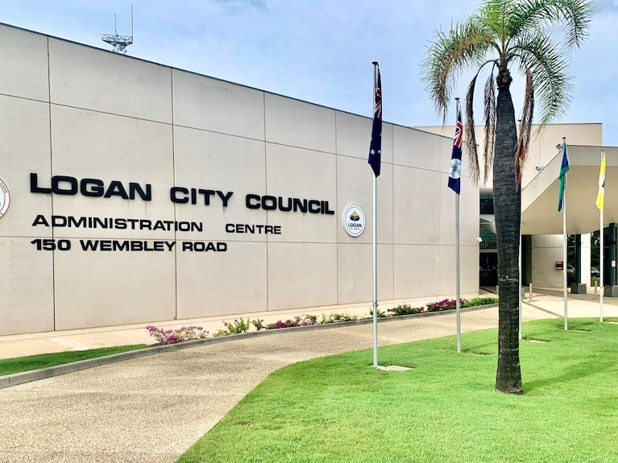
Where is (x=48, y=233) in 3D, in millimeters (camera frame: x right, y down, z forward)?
(-7597, 71, 14817)

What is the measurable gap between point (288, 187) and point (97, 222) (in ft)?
26.0

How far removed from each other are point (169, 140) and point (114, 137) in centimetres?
191

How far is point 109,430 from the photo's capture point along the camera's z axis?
20.2 feet

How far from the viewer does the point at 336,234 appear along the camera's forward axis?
22.8 meters

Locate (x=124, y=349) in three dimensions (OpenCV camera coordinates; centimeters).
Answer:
(-417, 266, 1144)

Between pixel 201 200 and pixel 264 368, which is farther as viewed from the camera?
pixel 201 200

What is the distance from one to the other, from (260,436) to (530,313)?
17.9 metres

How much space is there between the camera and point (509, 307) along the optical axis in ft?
25.0

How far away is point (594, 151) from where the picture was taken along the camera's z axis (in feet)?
62.6

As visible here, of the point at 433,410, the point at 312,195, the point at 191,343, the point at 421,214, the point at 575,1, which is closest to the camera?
the point at 433,410

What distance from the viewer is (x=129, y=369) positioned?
32.1ft

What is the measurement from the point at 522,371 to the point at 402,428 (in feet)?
14.4

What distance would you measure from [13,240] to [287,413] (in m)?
11.3

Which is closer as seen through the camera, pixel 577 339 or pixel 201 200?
pixel 577 339

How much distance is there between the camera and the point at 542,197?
937 inches

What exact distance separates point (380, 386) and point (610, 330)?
10.6 meters

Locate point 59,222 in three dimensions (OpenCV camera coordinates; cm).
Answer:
(-740, -26, 1503)

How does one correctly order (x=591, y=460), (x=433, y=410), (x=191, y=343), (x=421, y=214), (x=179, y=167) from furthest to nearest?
(x=421, y=214), (x=179, y=167), (x=191, y=343), (x=433, y=410), (x=591, y=460)

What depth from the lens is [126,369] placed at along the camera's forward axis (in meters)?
9.79

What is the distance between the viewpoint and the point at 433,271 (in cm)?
2749

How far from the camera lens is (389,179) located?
25244mm

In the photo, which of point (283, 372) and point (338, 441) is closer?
point (338, 441)
